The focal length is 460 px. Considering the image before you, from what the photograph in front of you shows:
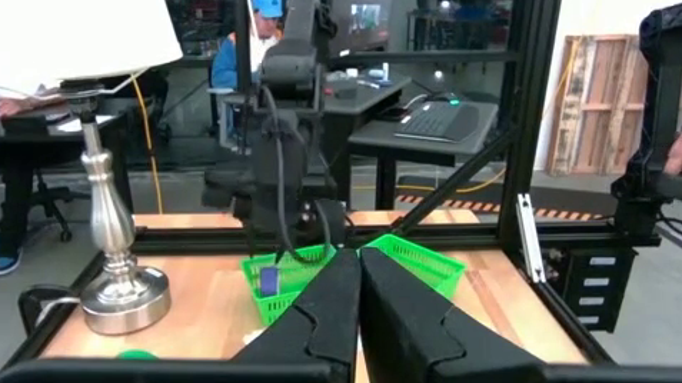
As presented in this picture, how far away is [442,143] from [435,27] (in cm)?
263.5

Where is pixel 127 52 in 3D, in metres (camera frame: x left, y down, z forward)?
(0.232, -0.152, 0.486)

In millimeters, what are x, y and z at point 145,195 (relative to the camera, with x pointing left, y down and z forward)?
(1405, 25, 3226)

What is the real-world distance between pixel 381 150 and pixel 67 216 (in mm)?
2571

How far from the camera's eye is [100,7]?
1.550 feet

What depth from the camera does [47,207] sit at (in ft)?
9.248

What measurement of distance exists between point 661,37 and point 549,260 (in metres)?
0.421

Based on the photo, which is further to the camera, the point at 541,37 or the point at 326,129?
the point at 326,129

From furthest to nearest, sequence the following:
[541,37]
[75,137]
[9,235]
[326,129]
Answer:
[9,235]
[75,137]
[326,129]
[541,37]

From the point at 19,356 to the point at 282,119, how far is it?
459mm

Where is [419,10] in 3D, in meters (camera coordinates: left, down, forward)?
(-0.598, -1.390, 3.580)

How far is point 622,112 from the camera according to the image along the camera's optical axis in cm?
367.6

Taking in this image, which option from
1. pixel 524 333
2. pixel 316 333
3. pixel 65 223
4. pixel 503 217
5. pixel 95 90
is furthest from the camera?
pixel 65 223

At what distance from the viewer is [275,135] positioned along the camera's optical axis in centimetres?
48.3

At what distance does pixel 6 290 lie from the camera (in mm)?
2204

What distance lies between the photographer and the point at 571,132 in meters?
3.711

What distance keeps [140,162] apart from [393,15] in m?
2.410

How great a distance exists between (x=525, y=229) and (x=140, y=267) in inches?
25.66

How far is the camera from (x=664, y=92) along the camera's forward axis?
2.626 ft

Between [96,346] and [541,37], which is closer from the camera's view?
[96,346]

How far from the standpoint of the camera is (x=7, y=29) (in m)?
0.426

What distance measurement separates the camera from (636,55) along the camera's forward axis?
3.545 meters
